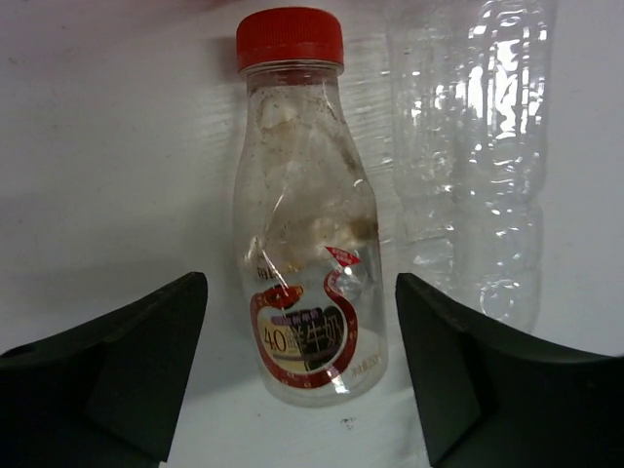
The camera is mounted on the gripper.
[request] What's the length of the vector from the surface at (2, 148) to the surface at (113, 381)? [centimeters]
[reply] 11.0 centimetres
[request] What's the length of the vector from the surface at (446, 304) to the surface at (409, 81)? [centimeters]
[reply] 11.9 centimetres
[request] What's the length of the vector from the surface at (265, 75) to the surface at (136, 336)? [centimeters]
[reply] 9.9 centimetres
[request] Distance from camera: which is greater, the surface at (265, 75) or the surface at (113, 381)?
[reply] the surface at (265, 75)
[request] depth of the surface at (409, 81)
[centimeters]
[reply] 18.0 centimetres
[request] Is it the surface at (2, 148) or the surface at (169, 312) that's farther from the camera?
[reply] the surface at (2, 148)
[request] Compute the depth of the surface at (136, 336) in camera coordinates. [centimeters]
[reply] 9.3 centimetres
